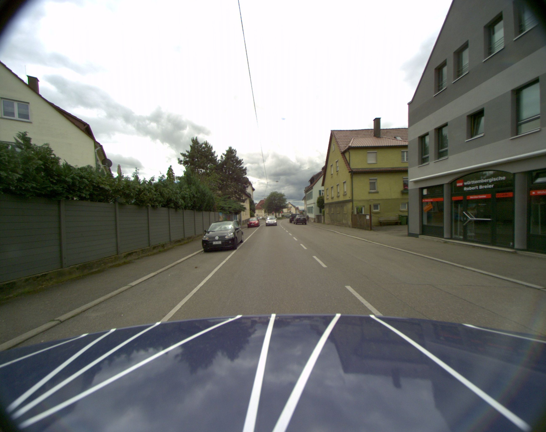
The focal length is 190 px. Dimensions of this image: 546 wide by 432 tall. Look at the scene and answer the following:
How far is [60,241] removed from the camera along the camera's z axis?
16.3 feet

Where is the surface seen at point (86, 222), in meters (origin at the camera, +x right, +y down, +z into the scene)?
(-5.57, 0.13, 5.68)

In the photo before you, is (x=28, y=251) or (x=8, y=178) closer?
(x=8, y=178)

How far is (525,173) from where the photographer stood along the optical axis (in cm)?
636

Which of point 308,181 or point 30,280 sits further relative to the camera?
point 308,181

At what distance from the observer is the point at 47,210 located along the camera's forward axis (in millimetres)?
4669

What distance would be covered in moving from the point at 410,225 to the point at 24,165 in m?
15.8

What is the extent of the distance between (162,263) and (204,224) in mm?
8856

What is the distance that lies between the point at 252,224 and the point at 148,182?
19.6 meters

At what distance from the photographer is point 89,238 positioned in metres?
5.79

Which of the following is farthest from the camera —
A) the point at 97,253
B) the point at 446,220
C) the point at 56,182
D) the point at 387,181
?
the point at 387,181

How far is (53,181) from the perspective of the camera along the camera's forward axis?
469cm

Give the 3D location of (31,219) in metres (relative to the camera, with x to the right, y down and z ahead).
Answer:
(-5.55, 0.02, 4.39)

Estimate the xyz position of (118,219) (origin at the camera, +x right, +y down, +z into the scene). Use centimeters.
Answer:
(-563, 4, 694)

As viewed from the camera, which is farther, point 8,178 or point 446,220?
point 446,220

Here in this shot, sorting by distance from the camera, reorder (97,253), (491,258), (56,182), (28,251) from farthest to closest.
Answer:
1. (491,258)
2. (97,253)
3. (56,182)
4. (28,251)

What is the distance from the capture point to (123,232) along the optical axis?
716 centimetres

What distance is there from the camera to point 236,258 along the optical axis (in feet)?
25.6

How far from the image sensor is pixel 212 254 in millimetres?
9336

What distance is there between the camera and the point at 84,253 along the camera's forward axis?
18.3 ft

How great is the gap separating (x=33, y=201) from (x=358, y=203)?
21.0 metres

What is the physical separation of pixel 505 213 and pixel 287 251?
40.2 ft

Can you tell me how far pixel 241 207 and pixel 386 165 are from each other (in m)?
17.6
